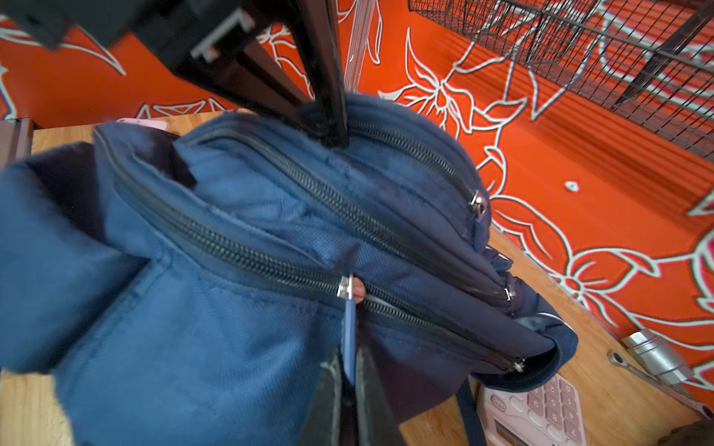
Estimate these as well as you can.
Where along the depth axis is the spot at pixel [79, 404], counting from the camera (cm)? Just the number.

8.9

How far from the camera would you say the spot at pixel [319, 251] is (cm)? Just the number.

10.1

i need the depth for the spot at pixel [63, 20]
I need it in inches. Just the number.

2.6

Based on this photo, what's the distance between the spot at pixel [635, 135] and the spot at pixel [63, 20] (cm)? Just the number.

57.1

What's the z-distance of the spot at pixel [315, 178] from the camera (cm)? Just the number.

10.8

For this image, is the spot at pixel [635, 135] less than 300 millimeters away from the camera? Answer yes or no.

no

